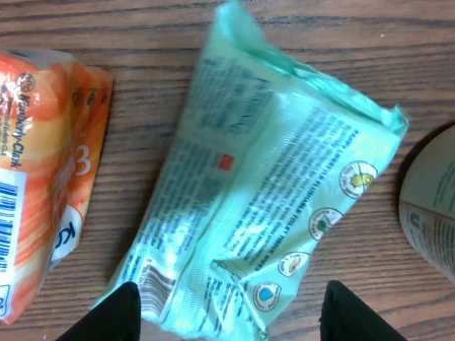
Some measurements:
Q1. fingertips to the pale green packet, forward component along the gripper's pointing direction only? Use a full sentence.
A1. The approach-axis offset between the TCP and the pale green packet is 1.6 centimetres.

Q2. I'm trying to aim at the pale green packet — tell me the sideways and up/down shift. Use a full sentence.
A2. Centering the claw on the pale green packet means moving it 1.8 centimetres to the right and 4.2 centimetres up.

